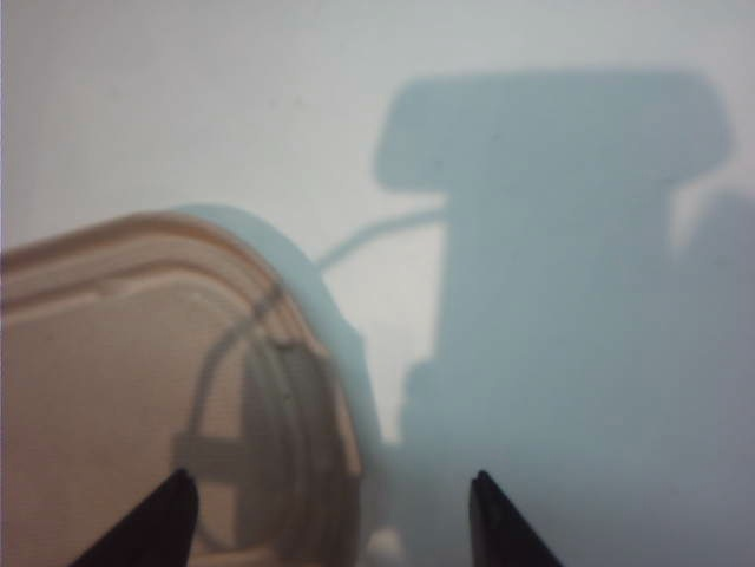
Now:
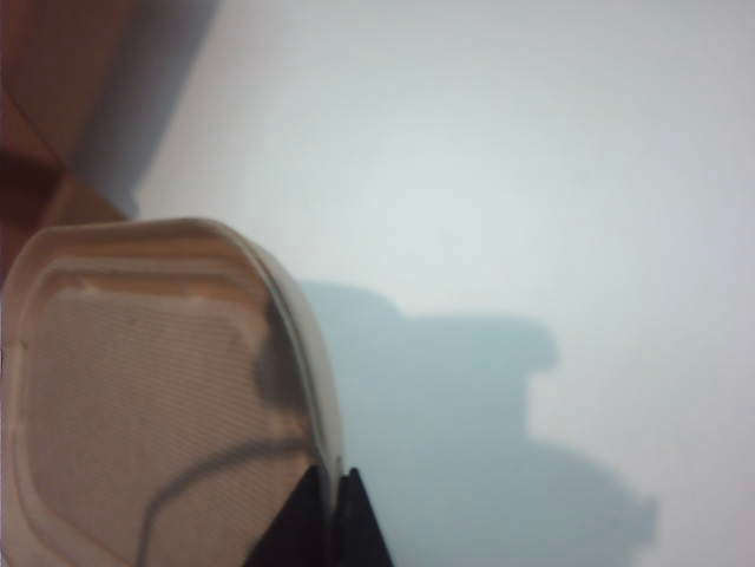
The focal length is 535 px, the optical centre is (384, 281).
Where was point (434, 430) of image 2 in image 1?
[471, 138]
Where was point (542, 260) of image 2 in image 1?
out of view
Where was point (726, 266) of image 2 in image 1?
out of view
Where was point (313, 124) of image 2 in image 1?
out of view
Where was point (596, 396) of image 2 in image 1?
out of view
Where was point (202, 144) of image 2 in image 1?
out of view
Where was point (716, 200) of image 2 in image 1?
out of view
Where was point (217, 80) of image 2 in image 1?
out of view
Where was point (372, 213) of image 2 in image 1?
out of view
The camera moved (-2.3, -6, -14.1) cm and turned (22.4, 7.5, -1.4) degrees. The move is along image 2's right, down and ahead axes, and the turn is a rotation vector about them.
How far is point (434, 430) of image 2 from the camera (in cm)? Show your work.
Same point in image 1: (471, 138)
Lens distortion: small
With the camera's turn undone = (471, 138) rotated by (-22.4, -7.5, 1.4) degrees = (399, 353)
Disparity in y = 353 − 430 = -77 px
Pixels from centre = 353 − 281 = 72 px
Depth = (focal length × move down − pixels from centre × move ahead) ÷ disparity = (535 × (-6) − 72 × (-14.1)) ÷ (-77) = (-3210 − (-1015.2)) ÷ (-77) = -2194.8 ÷ (-77) = 28.5 cm
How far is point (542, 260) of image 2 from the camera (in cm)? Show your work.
Same point in image 1: out of view, so can't triangulate
Depth ≈ 30.7 cm
